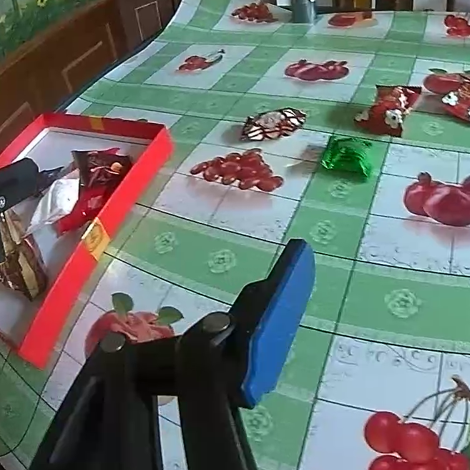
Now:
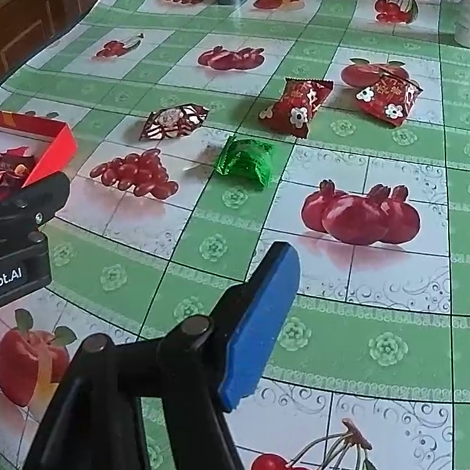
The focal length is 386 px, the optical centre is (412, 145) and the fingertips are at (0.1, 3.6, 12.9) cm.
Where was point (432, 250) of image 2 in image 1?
out of view
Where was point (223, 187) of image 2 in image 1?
[328, 180]
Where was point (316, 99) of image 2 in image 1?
[407, 103]
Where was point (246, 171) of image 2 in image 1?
[351, 165]
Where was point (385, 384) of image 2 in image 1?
out of view
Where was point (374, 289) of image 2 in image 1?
out of view
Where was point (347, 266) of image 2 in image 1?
[449, 243]
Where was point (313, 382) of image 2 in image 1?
[424, 344]
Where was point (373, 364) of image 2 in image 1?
out of view
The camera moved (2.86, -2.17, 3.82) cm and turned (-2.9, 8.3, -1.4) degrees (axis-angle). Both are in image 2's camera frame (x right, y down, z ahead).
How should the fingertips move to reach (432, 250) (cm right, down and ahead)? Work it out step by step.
Match in image 1: out of view, so can't triangulate
Depth ≈ 26.9 cm
Right of the camera ≈ 1.4 cm
Down from the camera ≈ 7.5 cm
From the fingertips = (right, down, depth) − fingertips = (1.4, 7.5, 26.9) − (0.1, 3.6, 12.9) = (1.3, 3.9, 14.0) cm
Between the fingers? no
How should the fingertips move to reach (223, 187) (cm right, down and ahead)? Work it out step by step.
Match in image 1: (328, 180)
Lens distortion: too large to triangulate
Depth ≈ 27.8 cm
Right of the camera ≈ -14.9 cm
Down from the camera ≈ 3.3 cm
From the fingertips = (right, down, depth) − fingertips = (-14.9, 3.3, 27.8) − (0.1, 3.6, 12.9) = (-15.0, -0.3, 14.9) cm
Between the fingers? no
